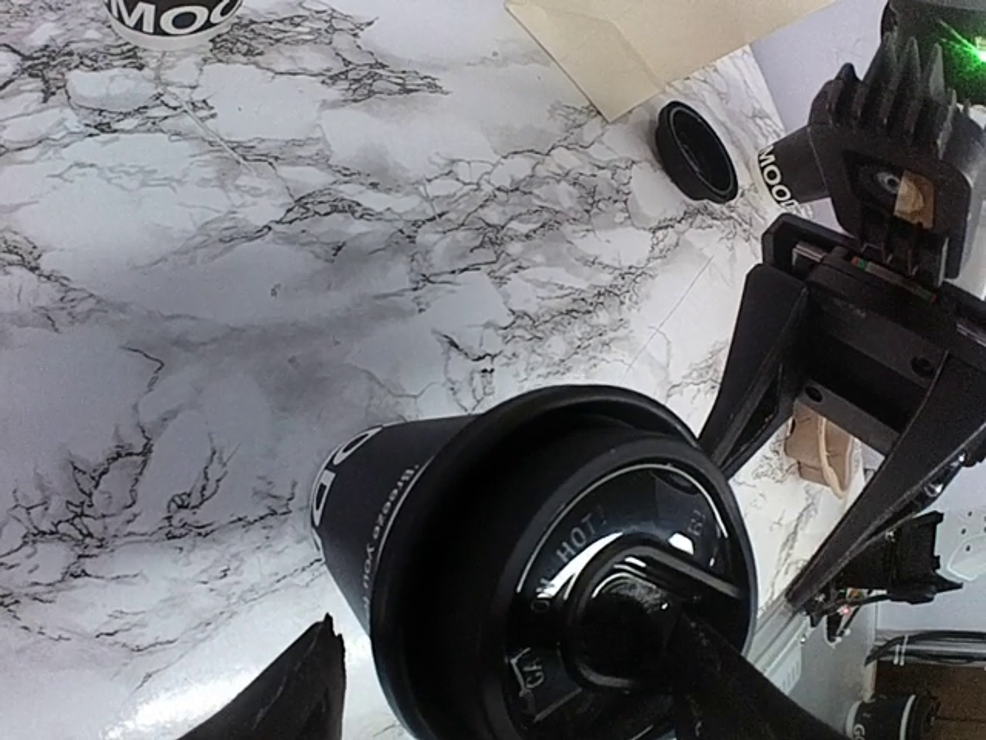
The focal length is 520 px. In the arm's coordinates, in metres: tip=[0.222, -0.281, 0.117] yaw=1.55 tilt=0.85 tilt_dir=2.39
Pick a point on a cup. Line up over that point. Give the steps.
Cup: pixel (462, 540)
Going straight down, the gripper lands at: (508, 651)
Offset right in the image ≈ -0.007 m
Offset up in the image ≈ 0.023 m
Image right, in the arm's axes = (cos(yaw), sin(yaw)) = (cos(1.55), sin(1.55)) = (0.021, 1.000)
Image up, in the arm's axes = (-sin(yaw), cos(yaw)) = (-1.000, 0.021)
Move = offset right · image right + offset up · image up = -0.007 · (0.021, 1.000) + 0.023 · (-1.000, 0.021) = (-0.023, -0.007) m
Target = tip + move = (0.222, -0.281) + (-0.023, -0.007) = (0.199, -0.288) m
Length of the move = √((-0.023)² + (-0.007)²) = 0.024 m
Lined up before the move (within 0.02 m)? 0.024 ≥ 0.02, so no
